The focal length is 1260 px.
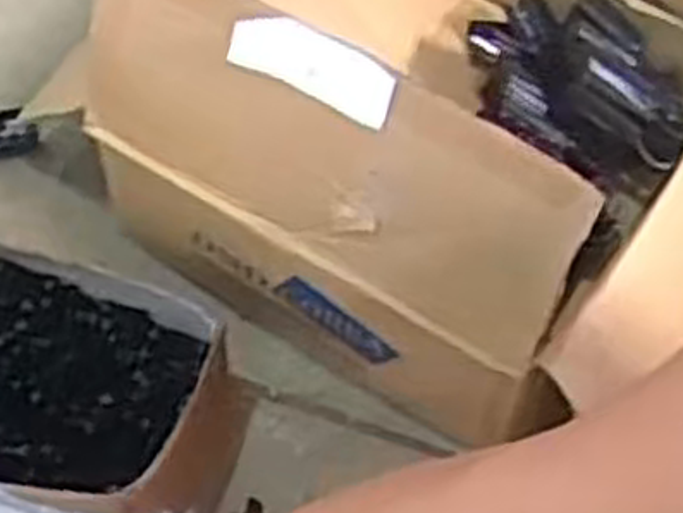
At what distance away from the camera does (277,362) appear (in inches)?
32.86

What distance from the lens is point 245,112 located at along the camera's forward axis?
2.251 ft

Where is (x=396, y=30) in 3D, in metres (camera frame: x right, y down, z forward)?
(0.039, -0.159, 0.891)

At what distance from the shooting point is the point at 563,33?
0.828m

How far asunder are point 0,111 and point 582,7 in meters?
0.408

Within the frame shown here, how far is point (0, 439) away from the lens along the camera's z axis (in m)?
0.761

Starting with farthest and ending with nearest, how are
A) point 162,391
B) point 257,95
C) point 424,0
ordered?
point 424,0, point 162,391, point 257,95

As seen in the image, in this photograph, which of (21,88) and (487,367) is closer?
(487,367)

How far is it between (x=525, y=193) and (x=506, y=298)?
0.227ft

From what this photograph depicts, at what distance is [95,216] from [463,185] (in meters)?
0.344

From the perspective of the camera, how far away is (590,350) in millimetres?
706

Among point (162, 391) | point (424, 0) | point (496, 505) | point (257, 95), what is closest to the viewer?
point (496, 505)

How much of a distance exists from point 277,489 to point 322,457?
0.116ft

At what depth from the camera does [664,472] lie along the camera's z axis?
405 millimetres

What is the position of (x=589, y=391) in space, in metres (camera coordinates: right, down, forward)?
(0.139, 0.076, 0.710)

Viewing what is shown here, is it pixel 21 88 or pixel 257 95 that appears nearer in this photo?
pixel 257 95

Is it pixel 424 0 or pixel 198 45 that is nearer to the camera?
pixel 198 45

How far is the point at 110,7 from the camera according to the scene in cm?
68.8

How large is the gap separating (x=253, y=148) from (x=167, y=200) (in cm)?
10.4

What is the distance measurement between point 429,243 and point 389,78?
99 mm

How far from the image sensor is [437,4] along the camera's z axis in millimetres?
894

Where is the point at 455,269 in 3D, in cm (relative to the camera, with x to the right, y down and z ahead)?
(6.1, 0.7, 67.9)

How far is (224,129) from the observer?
70.0 centimetres
